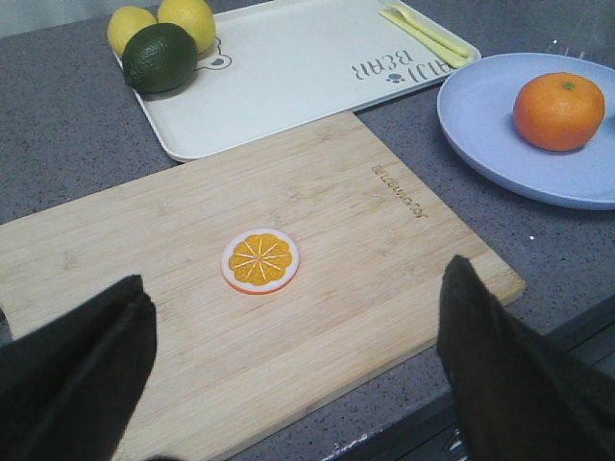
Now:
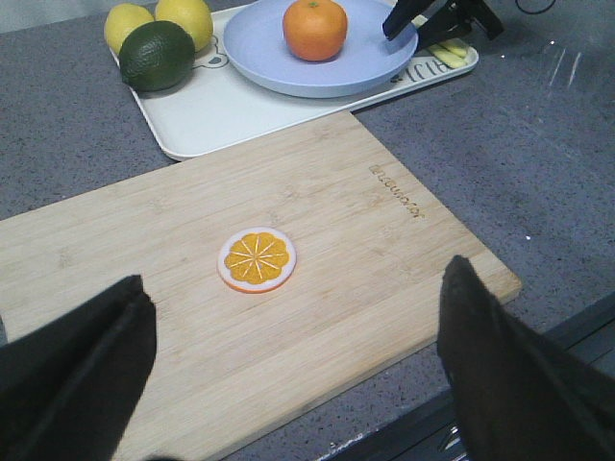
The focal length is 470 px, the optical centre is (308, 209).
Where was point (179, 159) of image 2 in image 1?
[182, 161]
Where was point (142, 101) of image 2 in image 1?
[145, 103]
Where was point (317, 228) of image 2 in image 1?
[320, 229]
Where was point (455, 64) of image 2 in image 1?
[457, 64]
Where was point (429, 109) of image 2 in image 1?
[431, 110]
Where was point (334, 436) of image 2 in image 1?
[338, 437]
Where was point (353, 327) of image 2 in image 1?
[356, 328]
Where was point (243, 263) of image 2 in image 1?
[247, 264]
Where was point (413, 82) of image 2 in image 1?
[416, 82]
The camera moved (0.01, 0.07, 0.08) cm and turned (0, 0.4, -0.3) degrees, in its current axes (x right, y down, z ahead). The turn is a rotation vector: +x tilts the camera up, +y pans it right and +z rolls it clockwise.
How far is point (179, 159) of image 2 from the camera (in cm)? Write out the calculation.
Same point in image 1: (182, 161)
Lens distortion: small
Without the rotation = (182, 161) rotated by (0, -0.4, 0.3) degrees = (179, 160)
Shift in y = 160 - 159 = 1 px, too small to triangulate
Estimated depth ≈ 43.4 cm
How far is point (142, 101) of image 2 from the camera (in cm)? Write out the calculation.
Same point in image 1: (145, 103)
Lens distortion: small
Without the rotation = (145, 103) rotated by (0, -0.4, 0.3) degrees = (142, 102)
Shift in y = 102 - 101 = 1 px, too small to triangulate
Estimated depth ≈ 50.9 cm
